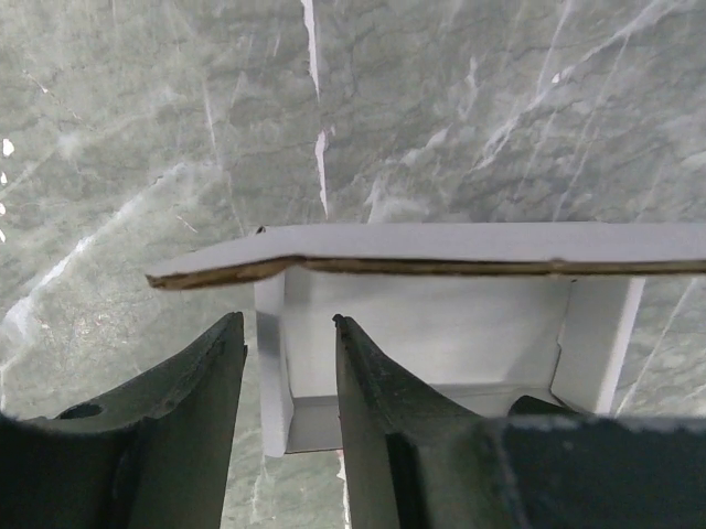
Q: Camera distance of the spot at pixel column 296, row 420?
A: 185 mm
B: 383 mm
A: A
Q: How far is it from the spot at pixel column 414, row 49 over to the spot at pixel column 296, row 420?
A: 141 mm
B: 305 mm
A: A
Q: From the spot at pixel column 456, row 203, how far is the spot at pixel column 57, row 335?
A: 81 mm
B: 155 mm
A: B
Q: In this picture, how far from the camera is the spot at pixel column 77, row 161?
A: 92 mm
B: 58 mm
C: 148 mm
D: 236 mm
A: C
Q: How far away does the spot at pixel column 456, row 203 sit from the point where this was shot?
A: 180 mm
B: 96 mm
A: A
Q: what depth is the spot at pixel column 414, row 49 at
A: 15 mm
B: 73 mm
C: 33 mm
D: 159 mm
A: D
